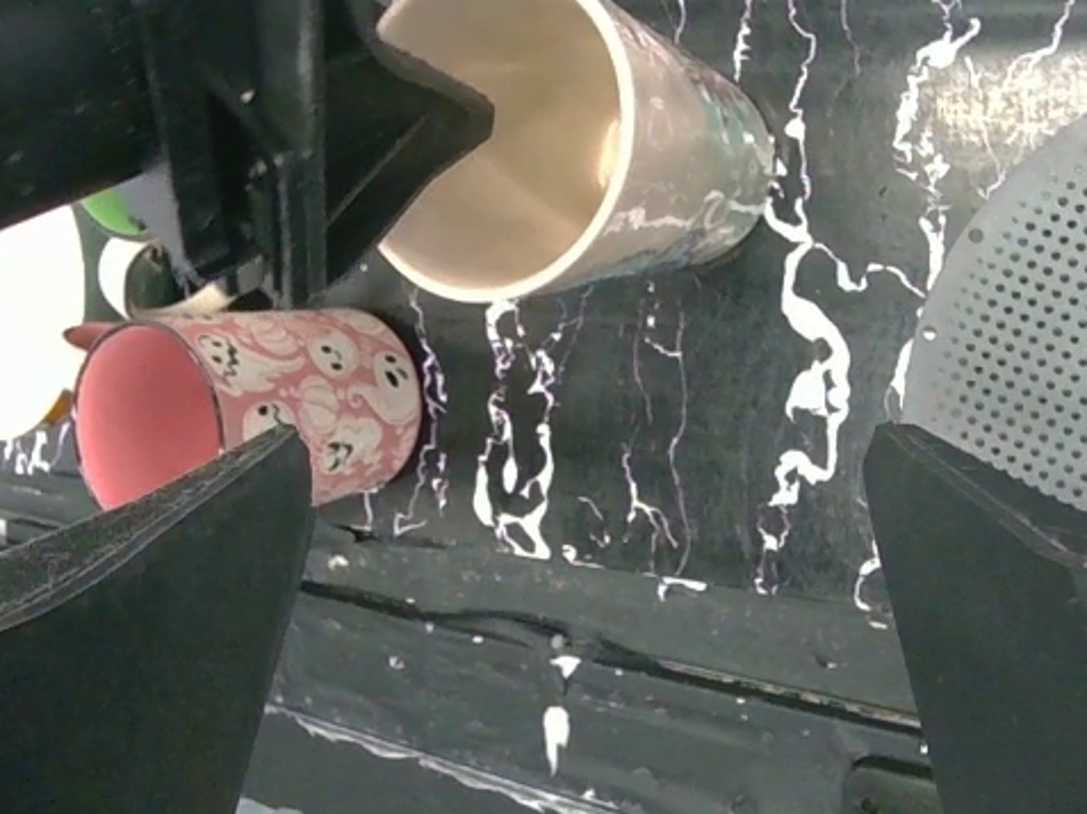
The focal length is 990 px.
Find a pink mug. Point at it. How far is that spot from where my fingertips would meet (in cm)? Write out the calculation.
Where the fingertips would meet: at (591, 445), depth ≈ 14.9 cm
Pink mug: at (194, 381), depth ≈ 36.1 cm
Ahead = object depth - fingertip depth = 36.1 - 14.9 = 21.2 cm
Right of the fingertips ≈ -14.8 cm
Down from the fingertips ≈ 0.4 cm
Total distance = √(ahead² + right² + down²) = √(21.2² + (-14.8)² + 0.4²) = 25.9 cm
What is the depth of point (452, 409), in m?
0.446
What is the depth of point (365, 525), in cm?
47.4
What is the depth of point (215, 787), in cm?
11.1
